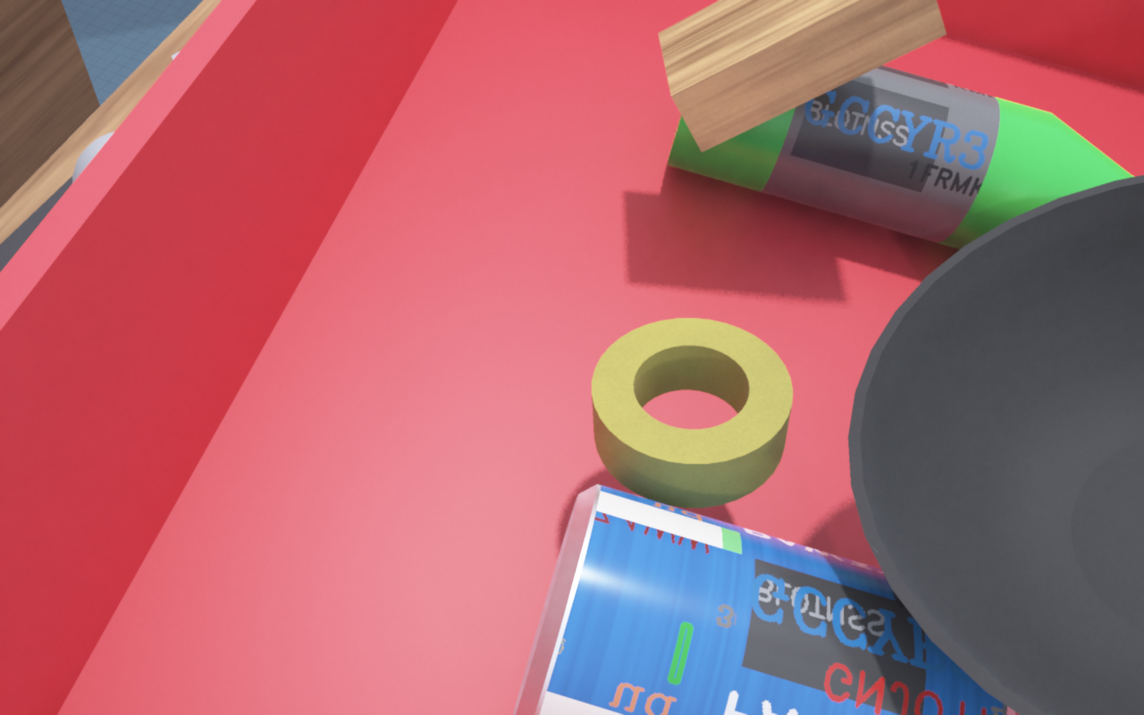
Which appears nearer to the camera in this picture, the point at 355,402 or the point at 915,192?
the point at 355,402

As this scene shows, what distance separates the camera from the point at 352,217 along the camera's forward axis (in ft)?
1.18

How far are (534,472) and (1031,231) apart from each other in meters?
0.17

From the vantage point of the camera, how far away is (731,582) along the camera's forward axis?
21.9cm

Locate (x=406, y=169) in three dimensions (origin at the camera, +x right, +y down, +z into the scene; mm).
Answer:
(-67, -76, 376)

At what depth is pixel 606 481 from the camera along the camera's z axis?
1.020 ft

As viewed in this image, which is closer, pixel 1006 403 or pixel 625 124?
pixel 1006 403

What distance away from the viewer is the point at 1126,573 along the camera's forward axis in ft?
0.77

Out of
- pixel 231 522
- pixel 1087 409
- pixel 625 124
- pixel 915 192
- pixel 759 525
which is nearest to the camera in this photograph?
pixel 1087 409

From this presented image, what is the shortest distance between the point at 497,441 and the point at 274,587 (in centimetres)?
8.4

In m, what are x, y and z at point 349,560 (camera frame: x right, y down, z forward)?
(-0.068, 0.062, 0.284)

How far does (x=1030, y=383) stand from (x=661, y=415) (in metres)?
0.12

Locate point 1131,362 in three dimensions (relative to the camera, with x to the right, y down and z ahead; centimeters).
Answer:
(15.8, 0.1, 26.2)

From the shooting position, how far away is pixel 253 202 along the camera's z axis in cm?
27.8

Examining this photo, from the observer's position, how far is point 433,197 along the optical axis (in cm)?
37.0

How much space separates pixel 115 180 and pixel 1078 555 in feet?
0.83

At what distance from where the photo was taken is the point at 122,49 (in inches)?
58.84

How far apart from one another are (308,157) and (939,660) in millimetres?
241

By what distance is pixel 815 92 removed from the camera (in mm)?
305

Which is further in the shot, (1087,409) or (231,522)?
(231,522)

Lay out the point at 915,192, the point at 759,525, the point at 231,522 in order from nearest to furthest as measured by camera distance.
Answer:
the point at 231,522
the point at 759,525
the point at 915,192

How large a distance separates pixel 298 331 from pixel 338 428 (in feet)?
0.14

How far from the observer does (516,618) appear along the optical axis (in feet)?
0.92
